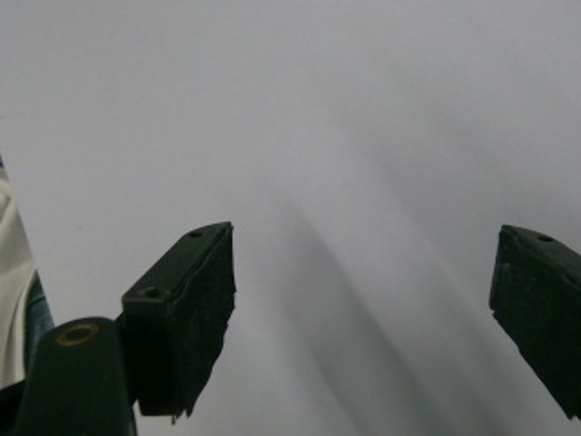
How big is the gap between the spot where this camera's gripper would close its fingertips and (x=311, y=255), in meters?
0.030

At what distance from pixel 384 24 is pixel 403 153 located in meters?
0.061

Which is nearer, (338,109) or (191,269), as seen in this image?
(191,269)

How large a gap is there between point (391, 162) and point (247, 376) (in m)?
0.089

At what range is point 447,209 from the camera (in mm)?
129

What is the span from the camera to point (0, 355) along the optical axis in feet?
0.824

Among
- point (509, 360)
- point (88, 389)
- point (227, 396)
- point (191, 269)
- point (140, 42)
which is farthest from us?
point (140, 42)

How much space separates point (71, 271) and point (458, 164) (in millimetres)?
154

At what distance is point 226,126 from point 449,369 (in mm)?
123

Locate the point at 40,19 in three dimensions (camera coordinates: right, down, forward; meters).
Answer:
(-0.133, -0.107, 0.222)

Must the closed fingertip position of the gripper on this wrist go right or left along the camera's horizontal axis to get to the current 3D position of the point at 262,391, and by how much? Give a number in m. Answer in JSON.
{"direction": "left", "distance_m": 0.027}

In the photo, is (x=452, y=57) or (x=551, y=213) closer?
(x=551, y=213)

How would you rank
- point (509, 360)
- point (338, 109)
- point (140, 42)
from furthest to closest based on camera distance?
point (140, 42) → point (338, 109) → point (509, 360)

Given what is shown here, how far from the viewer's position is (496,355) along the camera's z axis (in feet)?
0.366

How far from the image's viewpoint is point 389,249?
0.427 ft

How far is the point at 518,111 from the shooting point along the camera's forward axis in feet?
0.435

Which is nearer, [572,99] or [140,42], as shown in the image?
[572,99]

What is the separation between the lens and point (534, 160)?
126 millimetres

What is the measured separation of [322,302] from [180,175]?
78 millimetres

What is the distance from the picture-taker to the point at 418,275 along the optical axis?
12.5 cm

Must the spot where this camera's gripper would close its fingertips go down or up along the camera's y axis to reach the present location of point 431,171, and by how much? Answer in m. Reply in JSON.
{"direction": "up", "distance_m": 0.023}

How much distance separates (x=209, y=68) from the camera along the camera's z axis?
0.586 ft

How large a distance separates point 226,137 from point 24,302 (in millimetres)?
194

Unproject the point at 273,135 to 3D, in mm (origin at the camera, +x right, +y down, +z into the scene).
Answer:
(-6, -33, 158)

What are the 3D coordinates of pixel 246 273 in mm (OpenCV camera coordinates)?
(-16, 20, 145)

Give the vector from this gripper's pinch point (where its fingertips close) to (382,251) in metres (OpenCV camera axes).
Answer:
(0.012, 0.005, 0.020)

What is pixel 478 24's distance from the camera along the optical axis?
0.486 feet
